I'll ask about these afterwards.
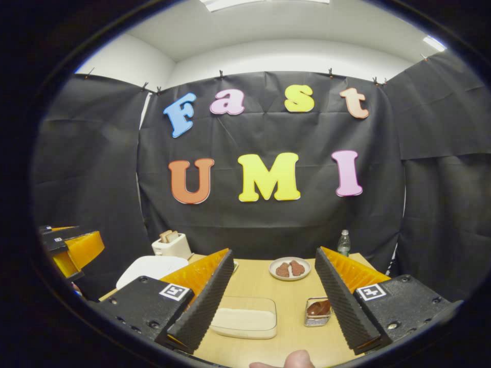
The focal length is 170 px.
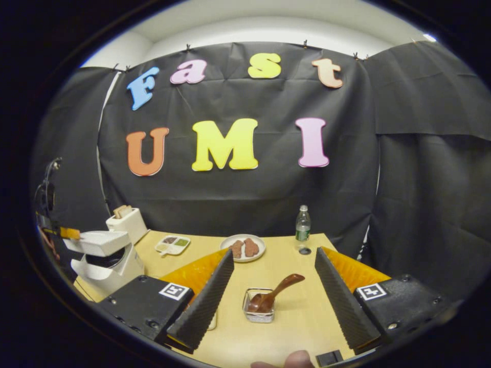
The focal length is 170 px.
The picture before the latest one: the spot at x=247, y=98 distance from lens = 38.7 inches
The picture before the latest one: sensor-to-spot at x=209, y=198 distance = 38.7 inches
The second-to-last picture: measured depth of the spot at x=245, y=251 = 36.7 inches
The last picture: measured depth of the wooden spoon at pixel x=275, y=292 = 11.8 inches
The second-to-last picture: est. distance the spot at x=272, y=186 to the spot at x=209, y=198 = 15.6 inches
